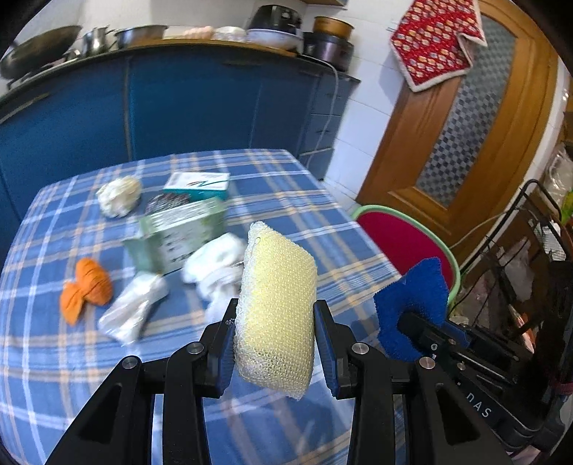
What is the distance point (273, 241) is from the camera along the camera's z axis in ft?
0.384

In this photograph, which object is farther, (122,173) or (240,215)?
(122,173)

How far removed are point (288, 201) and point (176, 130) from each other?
1.534 ft

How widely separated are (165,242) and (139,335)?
0.087 metres

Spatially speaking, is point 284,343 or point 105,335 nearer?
point 284,343

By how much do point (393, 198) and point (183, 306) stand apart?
1346 mm

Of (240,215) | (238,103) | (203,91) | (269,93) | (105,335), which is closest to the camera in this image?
(105,335)

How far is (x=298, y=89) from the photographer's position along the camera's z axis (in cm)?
83.6

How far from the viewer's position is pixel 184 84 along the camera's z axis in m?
0.480

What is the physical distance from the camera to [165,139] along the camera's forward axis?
544 millimetres

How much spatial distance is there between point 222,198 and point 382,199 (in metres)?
1.242

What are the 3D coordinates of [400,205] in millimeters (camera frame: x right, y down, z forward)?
(697, -173, 1258)

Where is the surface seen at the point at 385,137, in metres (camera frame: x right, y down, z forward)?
(0.577, -0.561, 1.143)

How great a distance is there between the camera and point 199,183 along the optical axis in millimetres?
291

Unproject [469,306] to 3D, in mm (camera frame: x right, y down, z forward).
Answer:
(573, 217, 501)

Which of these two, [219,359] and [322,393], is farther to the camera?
[322,393]

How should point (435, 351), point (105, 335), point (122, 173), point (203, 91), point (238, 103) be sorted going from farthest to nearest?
point (238, 103) → point (203, 91) → point (122, 173) → point (105, 335) → point (435, 351)

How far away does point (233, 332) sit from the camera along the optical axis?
8.8 centimetres

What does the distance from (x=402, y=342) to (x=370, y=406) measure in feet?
0.402

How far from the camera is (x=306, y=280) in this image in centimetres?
11.8

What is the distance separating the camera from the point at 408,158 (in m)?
1.100

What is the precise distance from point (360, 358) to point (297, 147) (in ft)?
3.787

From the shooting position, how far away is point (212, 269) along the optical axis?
0.575 ft
